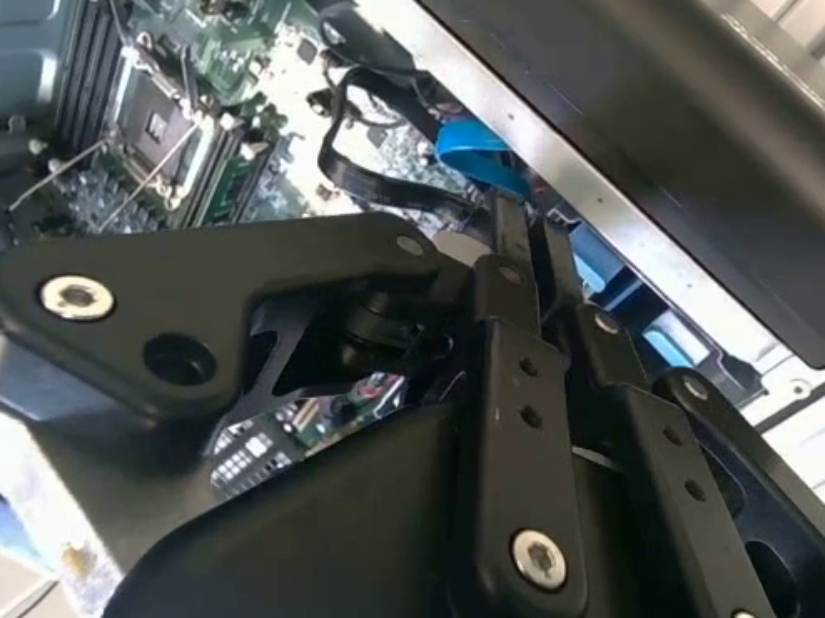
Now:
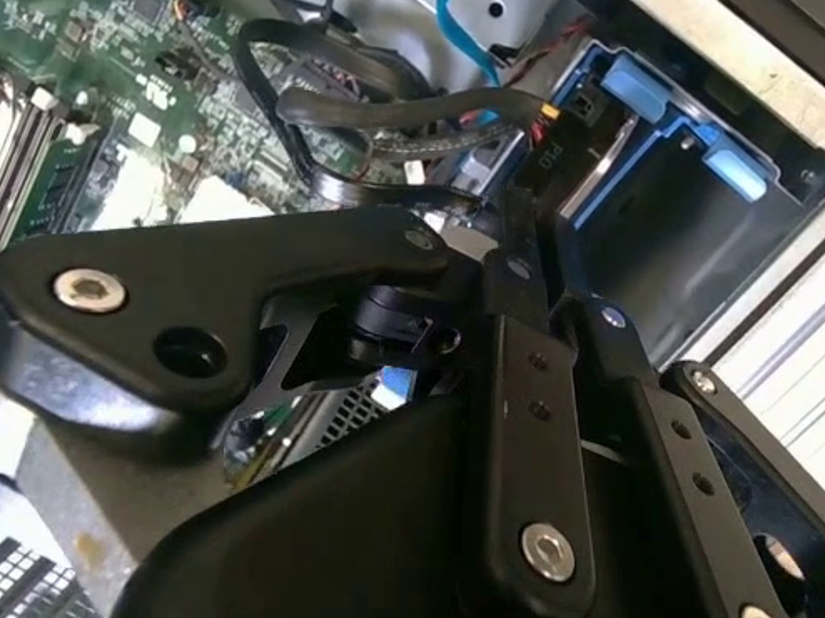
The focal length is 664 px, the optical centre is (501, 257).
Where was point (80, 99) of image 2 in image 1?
[255, 122]
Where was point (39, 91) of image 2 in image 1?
[226, 114]
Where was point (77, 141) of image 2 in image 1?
[248, 157]
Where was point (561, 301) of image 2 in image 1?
on the gripper
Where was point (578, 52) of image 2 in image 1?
[548, 212]
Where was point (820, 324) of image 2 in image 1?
out of view
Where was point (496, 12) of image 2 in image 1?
hidden
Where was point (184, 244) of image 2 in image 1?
on the gripper
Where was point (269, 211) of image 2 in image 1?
hidden
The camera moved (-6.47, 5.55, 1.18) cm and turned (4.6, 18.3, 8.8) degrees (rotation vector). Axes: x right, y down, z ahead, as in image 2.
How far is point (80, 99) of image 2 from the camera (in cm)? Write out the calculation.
Same point in image 1: (255, 122)
Lens distortion: small
Without the rotation = (255, 122) rotated by (-4.6, -18.3, -8.8) degrees = (-42, 220)
Disparity in x = -42 − 80 = -122 px
Pixels from centre = -42 − 501 = -543 px
Depth = (focal length × move right − pixels from centre × move ahead) ÷ disparity = (664 × (-6.47) − (-543) × 1.18) ÷ (-122) = (-4296.08 − (-640.74)) ÷ (-122) = -3655.34 ÷ (-122) = 30.0 cm
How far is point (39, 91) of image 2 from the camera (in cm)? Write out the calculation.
Same point in image 1: (226, 114)
Lens distortion: small
Without the rotation = (226, 114) rotated by (-4.6, -18.3, -8.8) degrees = (-86, 215)
Disparity in x = -86 − 39 = -125 px
Pixels from centre = -86 − 501 = -587 px
Depth = (focal length × move right − pixels from centre × move ahead) ÷ disparity = (664 × (-6.47) − (-587) × 1.18) ÷ (-125) = (-4296.08 − (-692.66)) ÷ (-125) = -3603.42 ÷ (-125) = 28.8 cm
